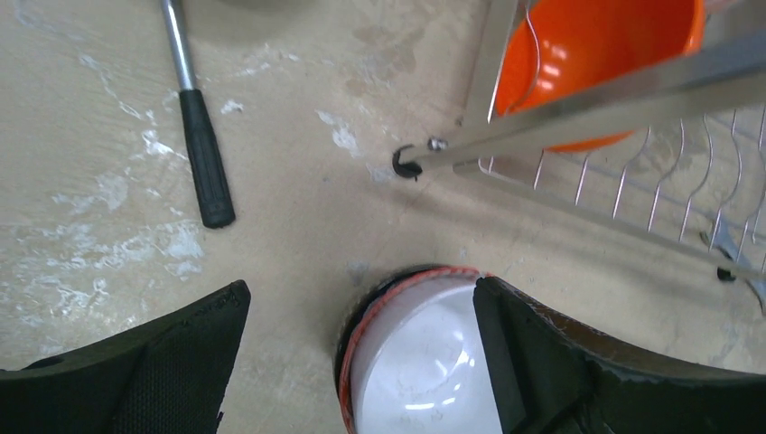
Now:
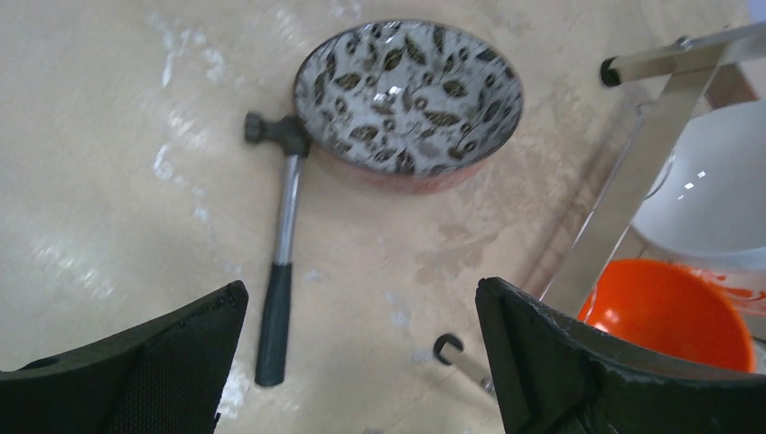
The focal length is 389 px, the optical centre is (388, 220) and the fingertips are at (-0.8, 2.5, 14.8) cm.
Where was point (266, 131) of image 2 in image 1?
out of view
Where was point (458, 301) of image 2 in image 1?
[403, 110]
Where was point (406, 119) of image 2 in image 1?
out of view
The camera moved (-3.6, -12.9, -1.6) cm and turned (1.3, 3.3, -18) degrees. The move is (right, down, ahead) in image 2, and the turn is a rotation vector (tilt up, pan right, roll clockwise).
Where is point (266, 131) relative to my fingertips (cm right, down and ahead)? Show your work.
Match in image 1: out of view, so can't triangulate
Estimated depth ≈ 22.0 cm
Right of the camera = (x - centre x) · depth / focal length = (266 - 388) · 22.0 / 389 = -6.9 cm
Down from the camera = (y - centre y) · depth / focal length = (131 - 220) · 22.0 / 389 = -5.0 cm
Offset = (right, down, depth) - fingertips = (-6.9, -5.0, 22.0) - (-0.8, 2.5, 14.8) = (-6.1, -7.5, 7.2) cm
Between the fingers? no
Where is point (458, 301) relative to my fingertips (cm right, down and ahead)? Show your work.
Match in image 1: (403, 110)
Lens distortion: small
With the camera's turn undone = (403, 110) rotated by (-1.3, -3.3, 18) degrees = (413, 126)
Disparity in y = 126 - 301 = -175 px
Pixels from centre = 126 - 220 = -94 px
Depth = (focal length · move down - pixels from centre · move ahead) / disparity = (389 · (-12.9) - (-94) · (-1.6)) / (-175) = (-5018.1 - 150.4) / (-175) = -5168.5 / (-175) = 29.5 cm
Right of the camera = (x - centre x) · depth / focal length = (458 - 388) · 29.5 / 389 = 5.3 cm
Down from the camera = (y - centre y) · depth / focal length = (301 - 220) · 29.5 / 389 = 6.1 cm
Offset = (right, down, depth) - fingertips = (5.3, 6.1, 29.5) - (-0.8, 2.5, 14.8) = (6.1, 3.6, 14.7) cm
Between the fingers? no
